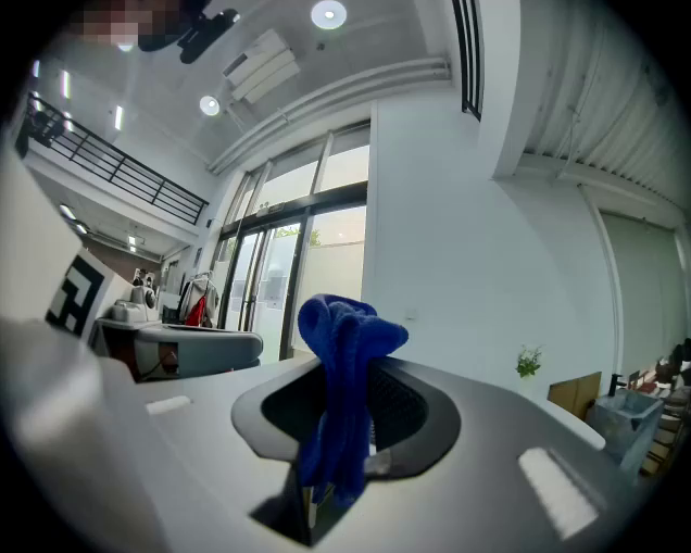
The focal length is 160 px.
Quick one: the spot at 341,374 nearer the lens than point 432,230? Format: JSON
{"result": true}

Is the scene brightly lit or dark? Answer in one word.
Bright

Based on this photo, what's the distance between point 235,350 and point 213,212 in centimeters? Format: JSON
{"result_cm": 462.1}

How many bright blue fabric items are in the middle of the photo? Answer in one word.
One

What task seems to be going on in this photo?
The gripper seems to be handling a piece of blue fabric.

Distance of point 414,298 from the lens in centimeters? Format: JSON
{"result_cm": 107.9}

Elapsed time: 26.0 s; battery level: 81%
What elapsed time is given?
The elapsed time given is 26.0 s.

